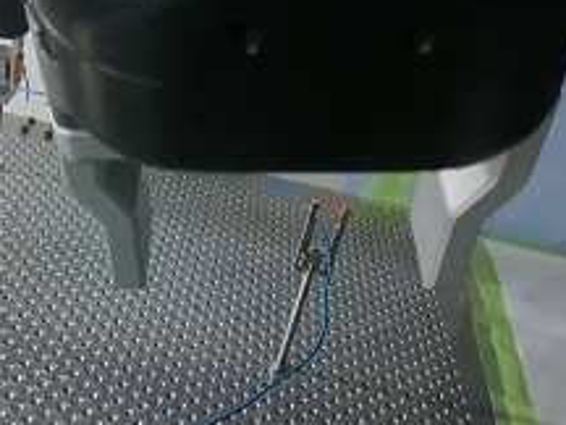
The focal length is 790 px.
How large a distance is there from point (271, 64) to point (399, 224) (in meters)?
0.94

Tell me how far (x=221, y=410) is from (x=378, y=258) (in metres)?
0.35

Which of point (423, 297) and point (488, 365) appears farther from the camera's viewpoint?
point (423, 297)

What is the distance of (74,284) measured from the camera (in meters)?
0.73

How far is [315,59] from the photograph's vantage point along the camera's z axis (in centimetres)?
10.2

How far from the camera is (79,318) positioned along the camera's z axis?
691mm

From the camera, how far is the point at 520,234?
121.1 cm

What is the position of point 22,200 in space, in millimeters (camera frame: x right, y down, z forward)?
(-279, -13, 837)

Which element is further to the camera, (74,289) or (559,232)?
(559,232)

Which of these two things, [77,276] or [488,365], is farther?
[488,365]

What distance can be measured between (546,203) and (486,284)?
35.7cm

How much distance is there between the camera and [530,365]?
81.7 cm

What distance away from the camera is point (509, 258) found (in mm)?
1028

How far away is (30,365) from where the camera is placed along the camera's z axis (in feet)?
2.04

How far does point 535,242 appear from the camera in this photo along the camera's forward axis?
1206 millimetres

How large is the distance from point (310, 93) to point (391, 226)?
914mm

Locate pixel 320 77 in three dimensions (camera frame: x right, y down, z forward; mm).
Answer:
(5, -17, 104)

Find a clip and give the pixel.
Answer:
(302, 284)
